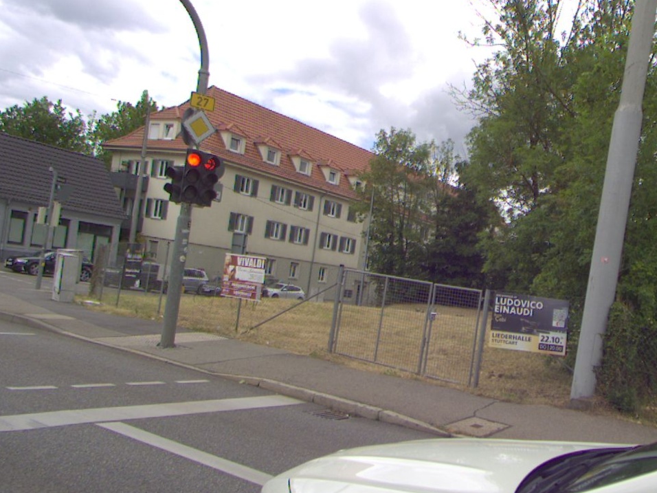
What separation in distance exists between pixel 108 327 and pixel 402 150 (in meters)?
33.6

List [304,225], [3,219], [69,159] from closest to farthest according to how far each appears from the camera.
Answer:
[3,219], [69,159], [304,225]

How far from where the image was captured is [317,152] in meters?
64.9

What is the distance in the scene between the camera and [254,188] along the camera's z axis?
182 feet

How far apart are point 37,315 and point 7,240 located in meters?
30.5

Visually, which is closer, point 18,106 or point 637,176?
point 637,176

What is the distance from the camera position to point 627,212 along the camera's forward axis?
9016mm

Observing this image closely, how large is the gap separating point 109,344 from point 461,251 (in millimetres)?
34562

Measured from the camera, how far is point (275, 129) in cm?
6145

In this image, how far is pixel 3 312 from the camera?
14168 millimetres

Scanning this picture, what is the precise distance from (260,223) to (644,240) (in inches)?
1873

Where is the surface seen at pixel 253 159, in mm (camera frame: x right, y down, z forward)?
(-5577, -6582, 56086)

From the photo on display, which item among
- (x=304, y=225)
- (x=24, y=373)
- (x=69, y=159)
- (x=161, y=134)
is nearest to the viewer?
(x=24, y=373)

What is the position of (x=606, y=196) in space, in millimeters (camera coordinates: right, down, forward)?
(3905, -683, 9123)

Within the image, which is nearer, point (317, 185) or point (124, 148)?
point (124, 148)

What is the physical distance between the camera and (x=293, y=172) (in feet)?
194

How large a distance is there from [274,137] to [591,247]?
5110 centimetres

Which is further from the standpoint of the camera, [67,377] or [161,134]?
[161,134]

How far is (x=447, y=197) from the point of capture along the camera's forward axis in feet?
152

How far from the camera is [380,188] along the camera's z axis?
1711 inches

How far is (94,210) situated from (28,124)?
12.1m

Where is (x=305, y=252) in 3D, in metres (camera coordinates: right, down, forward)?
(-1.82, 0.55, 60.68)

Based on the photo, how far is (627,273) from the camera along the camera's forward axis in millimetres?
10197
